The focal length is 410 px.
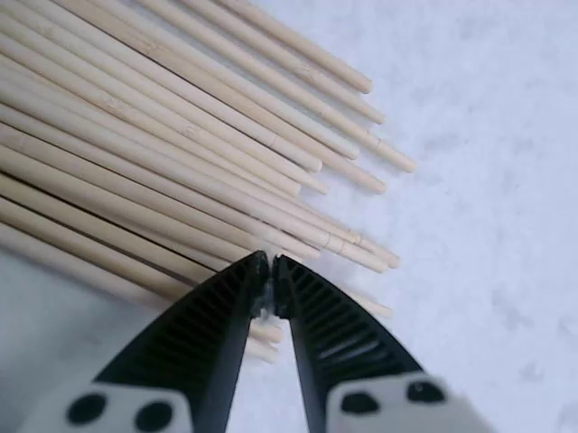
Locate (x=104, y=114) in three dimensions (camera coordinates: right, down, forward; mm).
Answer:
(-66, -35, 139)

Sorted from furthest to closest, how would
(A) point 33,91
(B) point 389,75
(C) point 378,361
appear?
1. (B) point 389,75
2. (A) point 33,91
3. (C) point 378,361

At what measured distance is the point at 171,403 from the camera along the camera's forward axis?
0.077m

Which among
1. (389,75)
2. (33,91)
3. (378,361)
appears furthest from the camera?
(389,75)

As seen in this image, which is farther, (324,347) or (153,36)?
(153,36)

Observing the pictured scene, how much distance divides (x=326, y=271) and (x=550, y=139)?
0.143m

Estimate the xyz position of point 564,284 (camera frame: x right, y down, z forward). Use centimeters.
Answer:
(13.8, 3.5, 21.1)

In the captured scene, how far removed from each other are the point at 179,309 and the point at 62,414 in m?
0.036

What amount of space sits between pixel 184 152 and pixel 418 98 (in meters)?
0.109

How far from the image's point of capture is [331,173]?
0.568 feet

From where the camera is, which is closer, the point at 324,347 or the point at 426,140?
the point at 324,347

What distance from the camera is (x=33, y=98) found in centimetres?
13.1

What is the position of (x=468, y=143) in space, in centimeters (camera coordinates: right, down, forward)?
(8.3, -3.5, 19.8)

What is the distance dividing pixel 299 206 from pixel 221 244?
0.034m

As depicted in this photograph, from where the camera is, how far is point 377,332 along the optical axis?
0.097m

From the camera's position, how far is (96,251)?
0.438 feet

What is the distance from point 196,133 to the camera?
14.9cm

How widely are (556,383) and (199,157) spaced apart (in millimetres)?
205

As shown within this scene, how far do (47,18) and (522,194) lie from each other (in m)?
0.217

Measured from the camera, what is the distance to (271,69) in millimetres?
161

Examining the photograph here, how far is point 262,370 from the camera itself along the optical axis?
15.3cm

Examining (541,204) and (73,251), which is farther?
(541,204)

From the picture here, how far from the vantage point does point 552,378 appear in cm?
20.4
